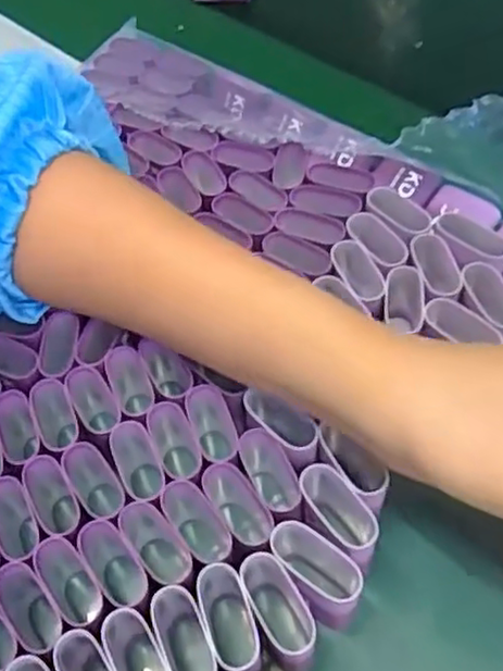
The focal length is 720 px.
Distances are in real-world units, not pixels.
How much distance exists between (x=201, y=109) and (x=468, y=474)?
0.247 m

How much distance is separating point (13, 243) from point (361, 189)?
166 millimetres

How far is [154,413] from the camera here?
0.294 m

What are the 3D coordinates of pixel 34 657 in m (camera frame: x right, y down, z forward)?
(-0.073, 0.107, 0.243)

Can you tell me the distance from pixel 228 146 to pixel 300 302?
0.149 metres

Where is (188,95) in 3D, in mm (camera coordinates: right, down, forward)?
(-36, -134, 396)

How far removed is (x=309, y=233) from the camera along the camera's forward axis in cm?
33.9

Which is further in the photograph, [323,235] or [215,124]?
[215,124]

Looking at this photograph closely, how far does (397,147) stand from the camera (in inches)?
13.58

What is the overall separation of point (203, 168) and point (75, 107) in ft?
0.287

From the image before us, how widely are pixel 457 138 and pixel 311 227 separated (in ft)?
0.258

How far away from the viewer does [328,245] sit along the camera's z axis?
334 millimetres

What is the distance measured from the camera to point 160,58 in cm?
41.8

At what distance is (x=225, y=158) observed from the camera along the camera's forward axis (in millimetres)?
371

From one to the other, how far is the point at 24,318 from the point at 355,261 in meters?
0.155

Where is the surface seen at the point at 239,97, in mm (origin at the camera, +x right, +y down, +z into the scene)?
(-8, -136, 406)

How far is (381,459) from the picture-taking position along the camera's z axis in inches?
10.63

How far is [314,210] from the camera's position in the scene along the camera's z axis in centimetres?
34.7

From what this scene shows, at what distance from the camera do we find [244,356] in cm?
26.5
